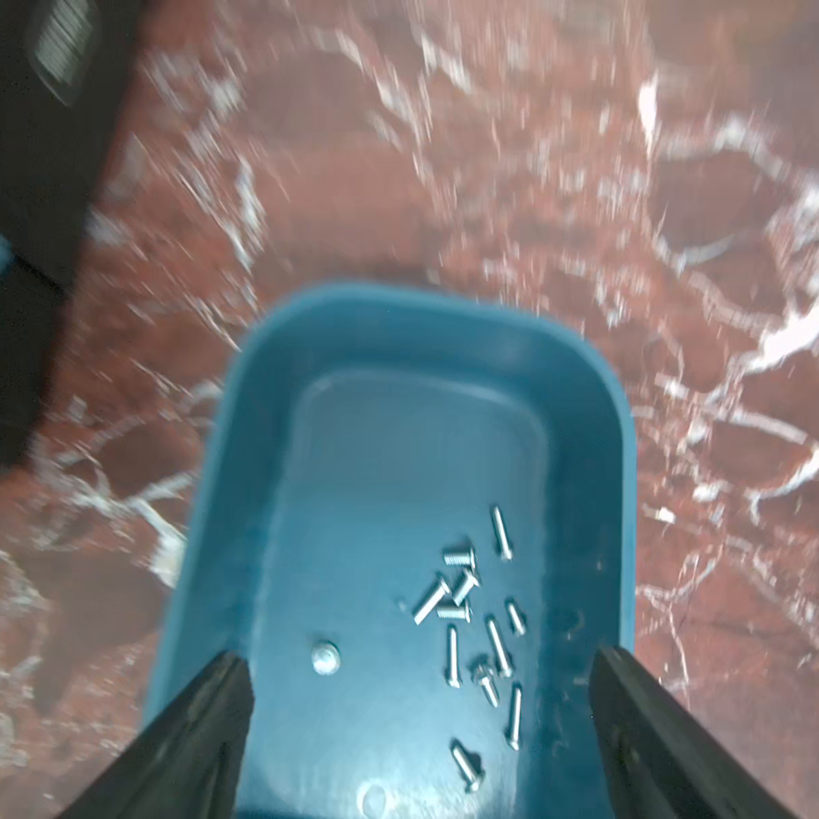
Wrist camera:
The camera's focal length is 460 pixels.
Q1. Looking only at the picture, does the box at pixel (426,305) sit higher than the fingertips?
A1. yes

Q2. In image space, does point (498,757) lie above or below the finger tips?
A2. below

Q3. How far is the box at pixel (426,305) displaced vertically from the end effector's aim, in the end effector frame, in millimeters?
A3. up: 38

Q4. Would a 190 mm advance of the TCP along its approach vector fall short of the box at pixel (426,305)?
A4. no

